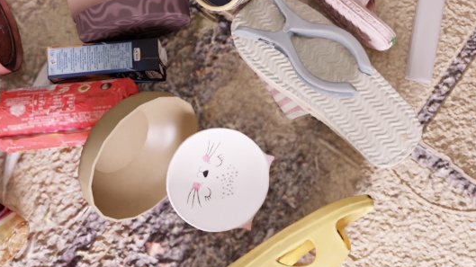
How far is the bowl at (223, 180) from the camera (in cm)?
93.1
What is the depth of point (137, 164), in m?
0.883
